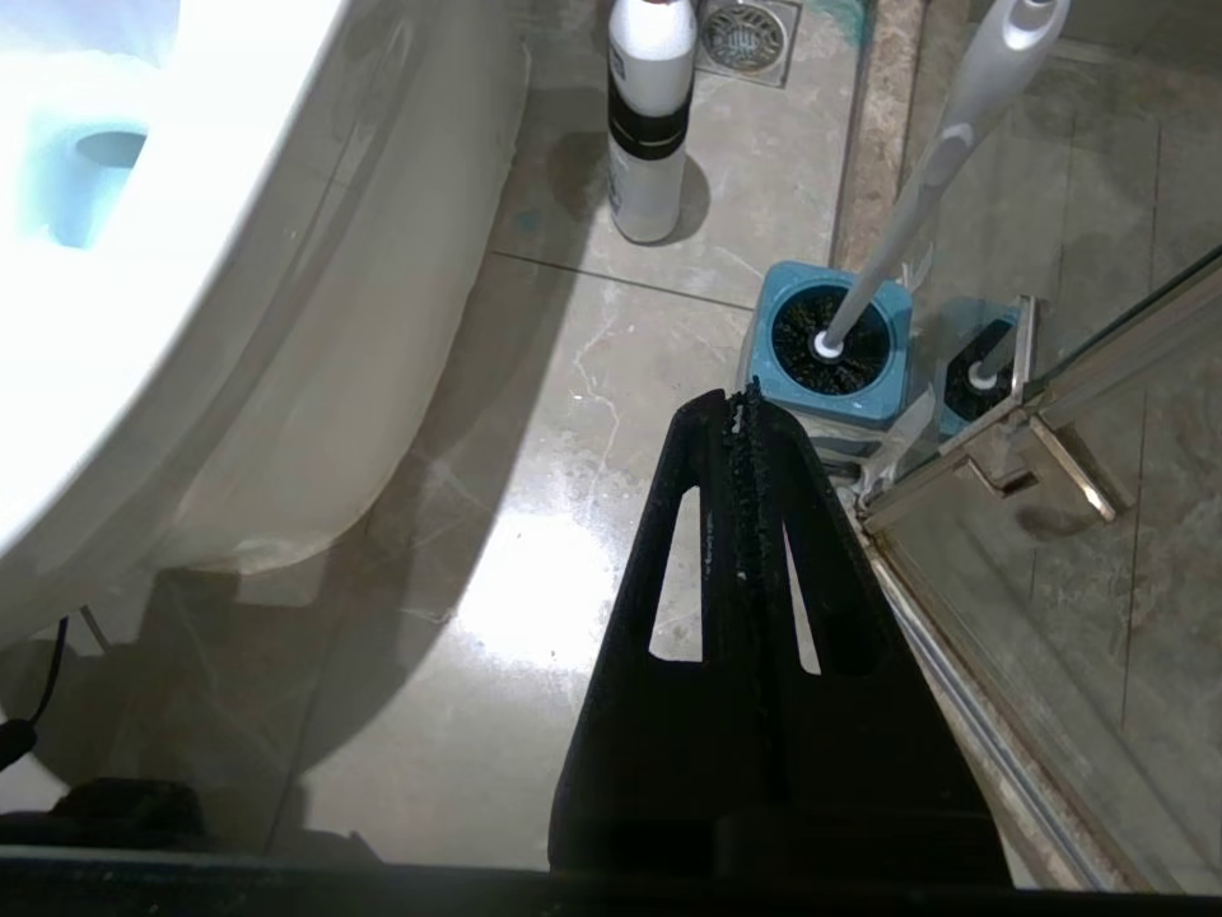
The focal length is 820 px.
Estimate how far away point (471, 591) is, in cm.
64.0
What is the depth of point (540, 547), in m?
0.65
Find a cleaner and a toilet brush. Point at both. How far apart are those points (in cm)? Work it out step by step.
Cleaner: at (668, 55), depth ≈ 51.7 cm
Toilet brush: at (828, 361), depth ≈ 53.0 cm
Gap in the image plane ≈ 21.8 cm
Depth gap = 53.0 − 51.7 = 1.3 cm
Distance = √(gap in the image plane² + depth gap²) = √(21.8² + 1.3²) = 21.8 cm
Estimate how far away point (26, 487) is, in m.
0.26
